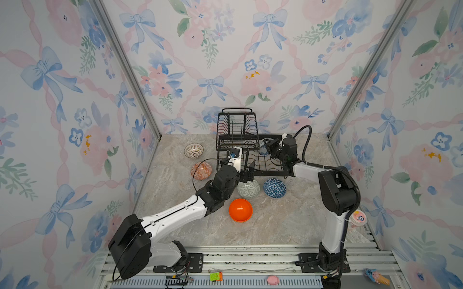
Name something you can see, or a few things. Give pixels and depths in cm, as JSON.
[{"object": "black wire dish rack", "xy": [238, 128], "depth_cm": 98.6}, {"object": "blue floral bowl", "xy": [263, 148], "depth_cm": 97.4}, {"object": "red patterned bowl", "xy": [200, 170], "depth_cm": 103.2}, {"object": "dark blue patterned bowl", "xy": [275, 188], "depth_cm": 96.3}, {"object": "green patterned bowl", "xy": [250, 189], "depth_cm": 96.0}, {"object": "orange plastic bowl", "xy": [240, 210], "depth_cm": 87.0}]
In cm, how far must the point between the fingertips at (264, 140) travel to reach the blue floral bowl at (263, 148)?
4.6
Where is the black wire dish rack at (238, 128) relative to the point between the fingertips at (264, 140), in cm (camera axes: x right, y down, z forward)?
-14.2, -6.5, 0.2
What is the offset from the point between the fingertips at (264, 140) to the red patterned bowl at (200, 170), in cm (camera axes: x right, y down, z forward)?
-35.5, 17.2, 4.8
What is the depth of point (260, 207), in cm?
91.4
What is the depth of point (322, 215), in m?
0.890
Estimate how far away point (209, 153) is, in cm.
112.4
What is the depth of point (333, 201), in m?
0.534
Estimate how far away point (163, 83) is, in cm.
96.8
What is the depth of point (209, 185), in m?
0.622
